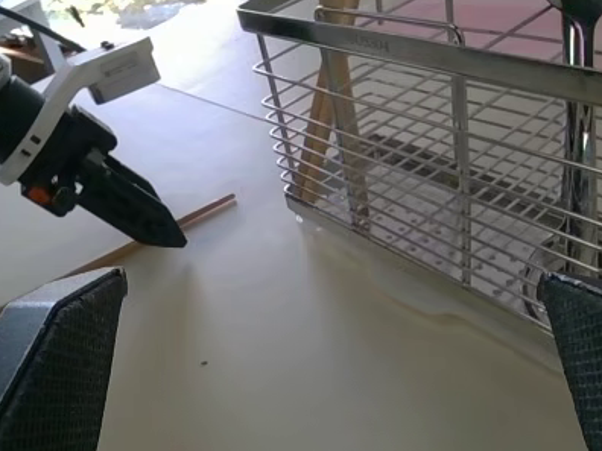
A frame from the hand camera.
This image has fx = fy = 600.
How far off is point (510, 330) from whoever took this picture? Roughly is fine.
roughly 29 centimeters
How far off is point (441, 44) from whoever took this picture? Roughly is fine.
roughly 21 centimeters
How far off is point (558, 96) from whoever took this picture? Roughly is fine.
roughly 19 centimeters
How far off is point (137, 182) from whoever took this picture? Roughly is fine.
roughly 39 centimeters
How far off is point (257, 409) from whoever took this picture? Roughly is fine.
roughly 28 centimeters
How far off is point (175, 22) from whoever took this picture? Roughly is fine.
roughly 83 centimeters
